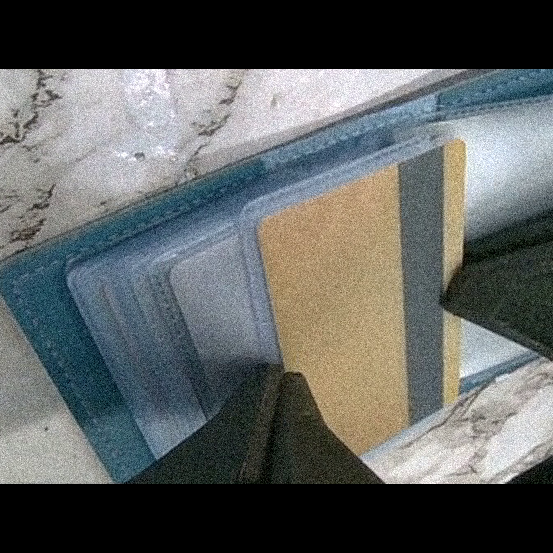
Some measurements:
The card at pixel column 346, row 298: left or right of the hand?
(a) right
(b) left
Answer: (a) right
